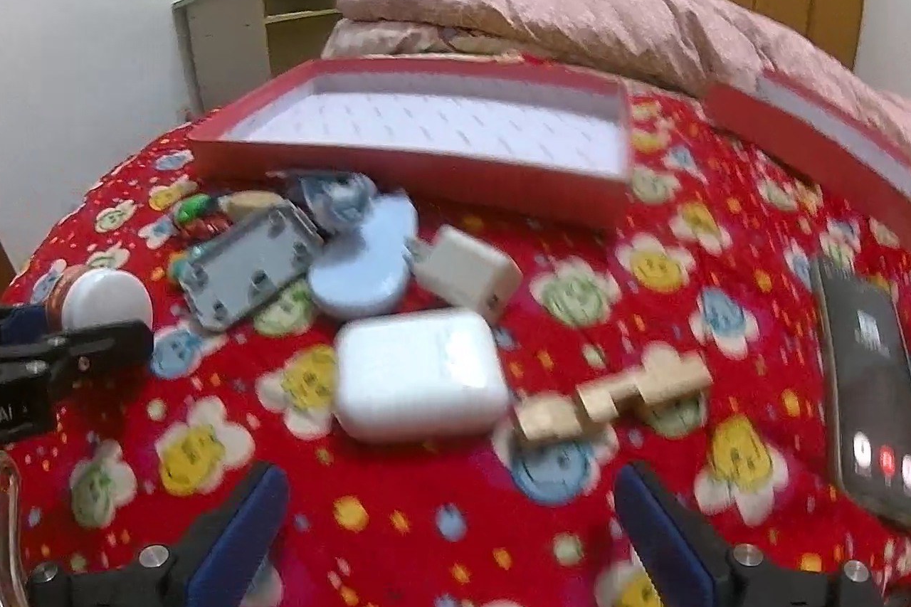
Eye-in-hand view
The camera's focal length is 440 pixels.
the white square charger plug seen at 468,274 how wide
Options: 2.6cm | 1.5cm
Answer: 2.6cm
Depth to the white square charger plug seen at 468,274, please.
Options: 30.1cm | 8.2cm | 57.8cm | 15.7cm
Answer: 15.7cm
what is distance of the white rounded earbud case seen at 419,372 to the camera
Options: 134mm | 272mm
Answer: 134mm
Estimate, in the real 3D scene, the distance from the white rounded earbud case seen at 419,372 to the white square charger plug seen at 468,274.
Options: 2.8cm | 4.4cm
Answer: 4.4cm
